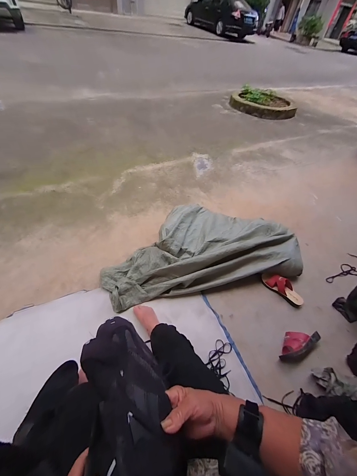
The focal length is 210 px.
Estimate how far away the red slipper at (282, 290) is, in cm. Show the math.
Edges: (262, 274), (303, 303)
Physical span across the view ≈ 26.3 cm
Apparent span = √((303 − 262)² + (303 − 274)²) = 50 px
Distance from the camera = focal length × physical span / apparent span = 210 × 26.3 / 50 = 110.5 cm
